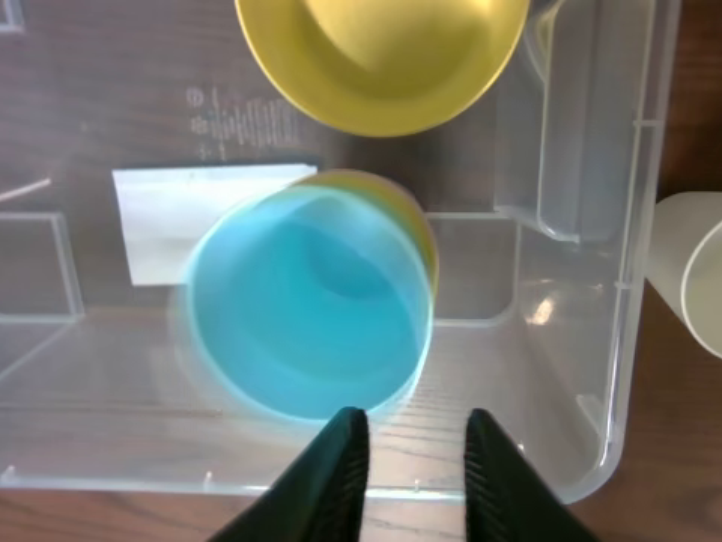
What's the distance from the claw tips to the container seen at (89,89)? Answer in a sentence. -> The container seen at (89,89) is located 11.4 in from the end effector's fingertips.
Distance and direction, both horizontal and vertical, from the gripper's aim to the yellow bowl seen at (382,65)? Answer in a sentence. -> To line the gripper up with the yellow bowl seen at (382,65), it should move 0.6 in to the left and 2.5 in up.
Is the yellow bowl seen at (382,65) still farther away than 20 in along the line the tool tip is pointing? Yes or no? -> No.
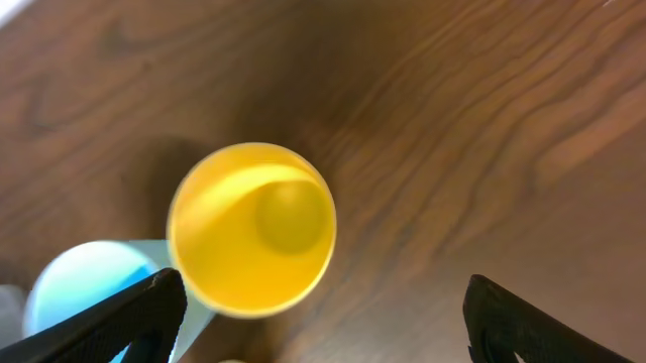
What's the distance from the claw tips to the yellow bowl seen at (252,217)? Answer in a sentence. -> The yellow bowl is located 5.4 in from the end effector's fingertips.
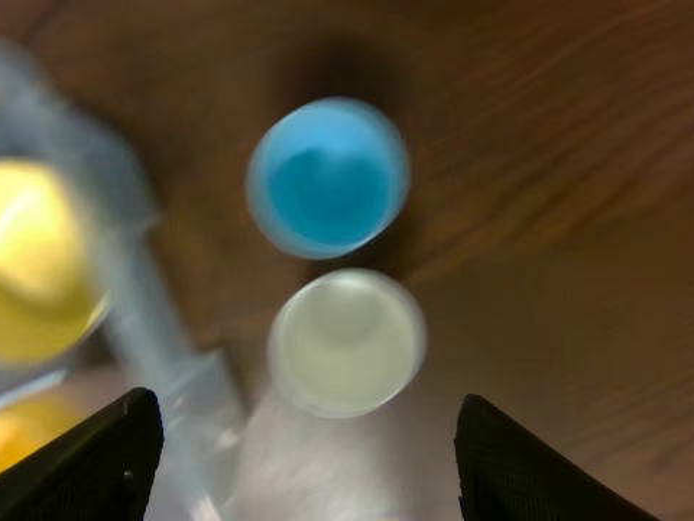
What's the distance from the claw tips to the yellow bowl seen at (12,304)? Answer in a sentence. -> The yellow bowl seen at (12,304) is located 11.6 in from the end effector's fingertips.
